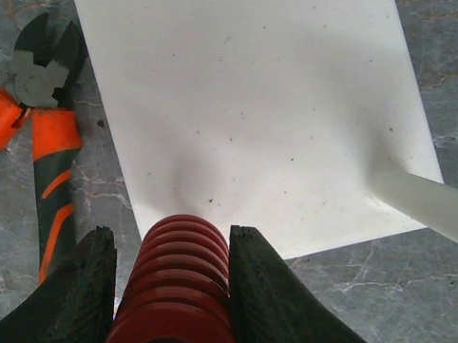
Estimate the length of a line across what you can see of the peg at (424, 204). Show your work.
Real size ~ 1.3 cm
Edges: (417, 221), (436, 182)
Apparent size = sqrt((436 - 417)**2 + (221 - 182)**2) = 43 px
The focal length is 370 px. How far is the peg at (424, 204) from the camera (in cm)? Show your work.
Distance from the camera = focal length * real size / apparent size = 370 * 1.3 / 43 = 11.2 cm
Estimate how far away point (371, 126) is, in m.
0.144
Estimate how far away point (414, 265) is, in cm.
15.8
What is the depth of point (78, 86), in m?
0.170
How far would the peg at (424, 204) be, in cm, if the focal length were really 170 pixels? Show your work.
Distance from the camera = focal length * real size / apparent size = 170 * 1.3 / 43 = 5.1 cm
